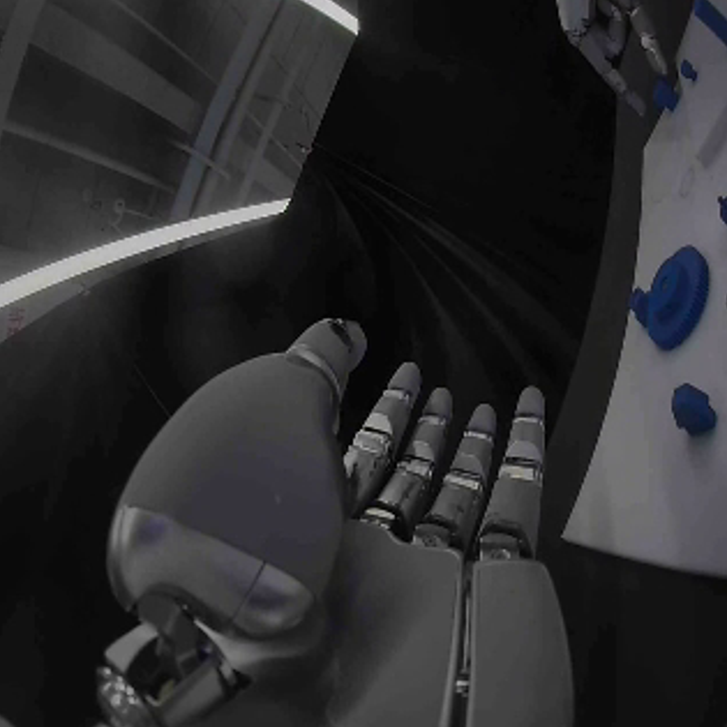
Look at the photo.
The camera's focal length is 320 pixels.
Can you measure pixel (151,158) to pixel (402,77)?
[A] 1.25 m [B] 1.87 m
B
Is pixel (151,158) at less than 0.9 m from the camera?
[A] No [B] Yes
A
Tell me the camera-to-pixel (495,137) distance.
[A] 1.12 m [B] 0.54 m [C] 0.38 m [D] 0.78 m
A
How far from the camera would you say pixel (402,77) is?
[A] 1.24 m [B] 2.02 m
A
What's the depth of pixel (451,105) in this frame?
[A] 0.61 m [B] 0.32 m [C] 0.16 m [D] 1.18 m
D
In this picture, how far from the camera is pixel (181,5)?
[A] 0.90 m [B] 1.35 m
B
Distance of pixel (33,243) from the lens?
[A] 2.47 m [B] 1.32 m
B
